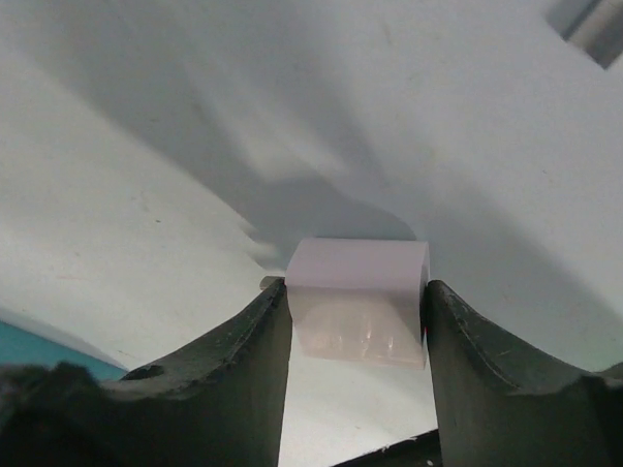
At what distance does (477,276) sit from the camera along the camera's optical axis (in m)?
0.153

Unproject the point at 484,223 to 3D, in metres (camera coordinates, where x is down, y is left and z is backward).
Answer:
(-0.003, -0.056, -0.139)

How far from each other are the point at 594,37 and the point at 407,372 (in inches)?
5.73

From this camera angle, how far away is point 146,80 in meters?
0.138

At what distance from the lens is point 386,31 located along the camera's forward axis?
0.113 meters

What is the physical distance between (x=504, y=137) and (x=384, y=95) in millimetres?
36

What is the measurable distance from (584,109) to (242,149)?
3.94 inches

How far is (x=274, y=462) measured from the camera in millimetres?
115

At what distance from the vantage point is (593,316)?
0.151 metres

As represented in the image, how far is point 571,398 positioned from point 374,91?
0.328 ft

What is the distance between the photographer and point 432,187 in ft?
0.447

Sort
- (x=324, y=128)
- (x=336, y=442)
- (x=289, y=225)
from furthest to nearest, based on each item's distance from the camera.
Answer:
(x=336, y=442) > (x=289, y=225) > (x=324, y=128)

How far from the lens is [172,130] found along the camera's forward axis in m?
0.146

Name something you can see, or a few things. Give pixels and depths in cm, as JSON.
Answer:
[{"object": "small white plastic plug block", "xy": [357, 282], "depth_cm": 12.9}]

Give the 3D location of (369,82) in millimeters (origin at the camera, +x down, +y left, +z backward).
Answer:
(-42, -16, -122)

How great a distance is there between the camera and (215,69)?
0.131 m

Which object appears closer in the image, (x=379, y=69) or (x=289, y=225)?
(x=379, y=69)

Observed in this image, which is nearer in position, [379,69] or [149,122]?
[379,69]
